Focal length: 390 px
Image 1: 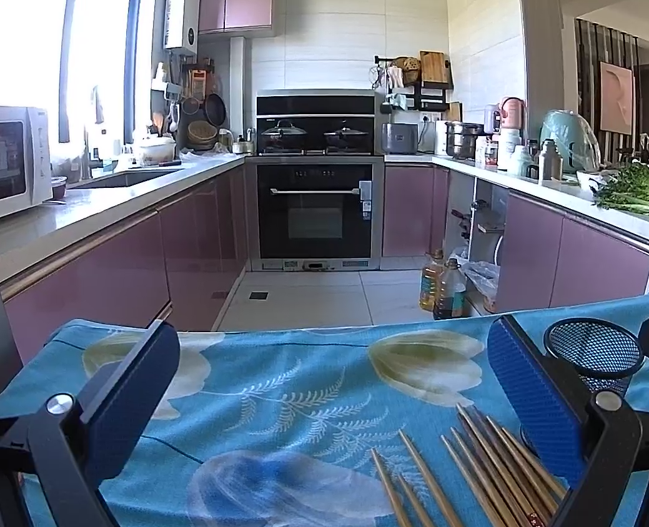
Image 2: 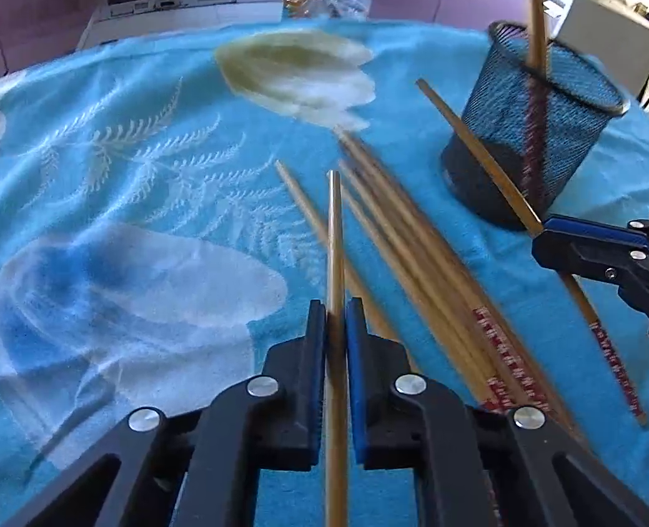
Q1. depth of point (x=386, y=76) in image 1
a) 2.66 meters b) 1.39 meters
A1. a

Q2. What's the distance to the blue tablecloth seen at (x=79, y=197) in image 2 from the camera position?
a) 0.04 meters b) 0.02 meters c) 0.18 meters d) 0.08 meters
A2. c

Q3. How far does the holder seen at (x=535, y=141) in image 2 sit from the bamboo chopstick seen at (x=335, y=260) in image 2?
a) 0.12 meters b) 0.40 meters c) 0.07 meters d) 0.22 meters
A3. a

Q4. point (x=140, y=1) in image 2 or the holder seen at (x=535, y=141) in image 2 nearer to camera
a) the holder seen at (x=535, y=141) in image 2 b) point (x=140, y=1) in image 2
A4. a

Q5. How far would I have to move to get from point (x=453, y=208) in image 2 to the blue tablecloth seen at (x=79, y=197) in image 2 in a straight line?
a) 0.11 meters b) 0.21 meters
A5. b

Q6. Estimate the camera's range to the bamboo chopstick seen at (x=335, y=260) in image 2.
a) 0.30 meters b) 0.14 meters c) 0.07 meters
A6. b

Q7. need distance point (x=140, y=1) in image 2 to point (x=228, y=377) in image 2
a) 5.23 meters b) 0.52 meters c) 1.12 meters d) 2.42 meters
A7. d

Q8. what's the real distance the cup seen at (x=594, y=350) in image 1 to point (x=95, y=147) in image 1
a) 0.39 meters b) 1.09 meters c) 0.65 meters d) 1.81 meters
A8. d

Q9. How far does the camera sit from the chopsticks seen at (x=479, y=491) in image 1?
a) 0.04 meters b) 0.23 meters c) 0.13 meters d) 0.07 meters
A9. b

